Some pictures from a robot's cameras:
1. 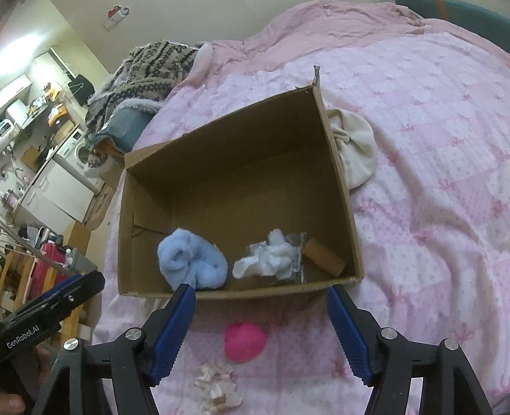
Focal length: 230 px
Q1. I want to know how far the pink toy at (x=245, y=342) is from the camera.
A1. Depth: 197 millimetres.

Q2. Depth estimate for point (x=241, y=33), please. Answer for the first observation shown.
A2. Roughly 1258 millimetres.

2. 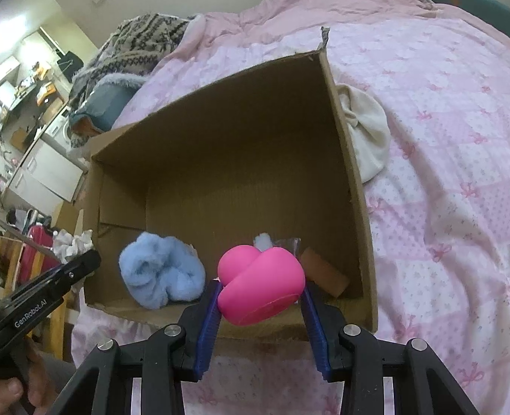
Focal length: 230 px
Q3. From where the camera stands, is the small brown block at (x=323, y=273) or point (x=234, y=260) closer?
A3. Point (x=234, y=260) is closer to the camera.

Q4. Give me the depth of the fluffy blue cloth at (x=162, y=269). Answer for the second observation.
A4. 205 millimetres.

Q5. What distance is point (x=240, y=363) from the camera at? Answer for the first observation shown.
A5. Approximately 216 millimetres.

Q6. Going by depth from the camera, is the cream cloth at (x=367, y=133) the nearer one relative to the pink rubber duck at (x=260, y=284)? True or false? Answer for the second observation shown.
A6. False.

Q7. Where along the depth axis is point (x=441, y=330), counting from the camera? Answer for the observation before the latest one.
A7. It's 138 millimetres away.

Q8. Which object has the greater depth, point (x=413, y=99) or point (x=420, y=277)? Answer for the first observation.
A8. Point (x=413, y=99) is deeper.

